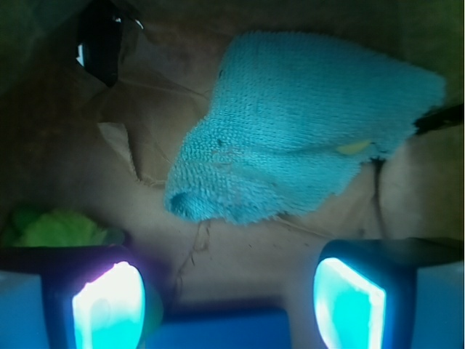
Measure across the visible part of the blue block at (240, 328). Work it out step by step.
Actual size: about 5.5 cm
Edges: (160, 328), (289, 328)
Apparent size = 289 - 160 = 129 px
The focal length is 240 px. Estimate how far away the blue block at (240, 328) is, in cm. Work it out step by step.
Depth = focal length * actual size / apparent size = 240 * 5.5 / 129 = 10.2 cm
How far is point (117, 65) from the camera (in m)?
0.121
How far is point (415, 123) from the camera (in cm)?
9.9
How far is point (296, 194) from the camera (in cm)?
11.7
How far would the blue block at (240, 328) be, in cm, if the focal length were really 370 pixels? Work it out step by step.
Depth = focal length * actual size / apparent size = 370 * 5.5 / 129 = 15.8 cm
